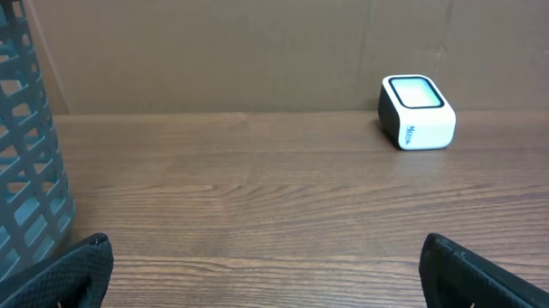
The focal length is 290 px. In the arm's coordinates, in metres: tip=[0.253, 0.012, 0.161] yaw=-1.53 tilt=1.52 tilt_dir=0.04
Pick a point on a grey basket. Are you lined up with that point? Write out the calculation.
Grey basket: at (21, 200)
Where the gripper would land if lowered vertically: below the picture
Error right in the picture ~ -0.185 m
Error up in the picture ~ 0.108 m
Picture right, in the arm's axes = (cos(yaw), sin(yaw)) = (cos(-1.53), sin(-1.53)) = (0.041, -0.999)
Picture up, in the arm's axes = (-sin(yaw), cos(yaw)) = (0.999, 0.041)
Move = error right * picture right + error up * picture up = -0.185 * (0.041, -0.999) + 0.108 * (0.999, 0.041) = (0.100, 0.189) m
New position = tip + move = (0.253, 0.012) + (0.100, 0.189) = (0.353, 0.201) m
Distance to move = sqrt(0.100**2 + 0.189**2) = 0.214 m
Lined up (within 0.02 m)? 0.214 >= 0.02, so no
